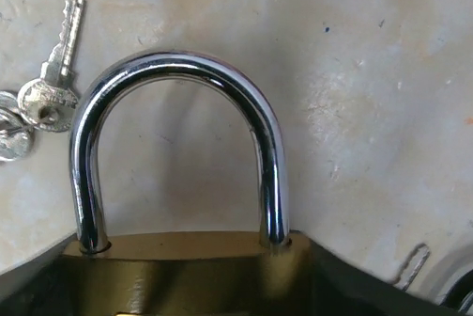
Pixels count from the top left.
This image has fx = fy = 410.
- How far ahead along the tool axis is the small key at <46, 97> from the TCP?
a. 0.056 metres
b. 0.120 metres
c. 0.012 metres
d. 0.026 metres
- d
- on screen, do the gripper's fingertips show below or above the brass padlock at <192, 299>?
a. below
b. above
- b
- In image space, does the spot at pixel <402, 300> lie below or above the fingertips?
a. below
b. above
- a
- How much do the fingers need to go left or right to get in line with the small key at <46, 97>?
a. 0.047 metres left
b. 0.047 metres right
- a
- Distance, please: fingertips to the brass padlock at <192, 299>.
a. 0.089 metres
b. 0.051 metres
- b
